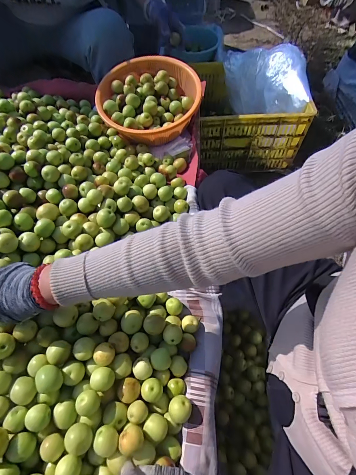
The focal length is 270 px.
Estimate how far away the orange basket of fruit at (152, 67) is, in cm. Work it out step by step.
Edge pixels: (95, 98), (202, 98)
Real size: about 28.8 cm
Apparent size = 202 - 95 = 107 px
Depth = focal length * real size / apparent size = 270 * 28.8 / 107 = 72.7 cm
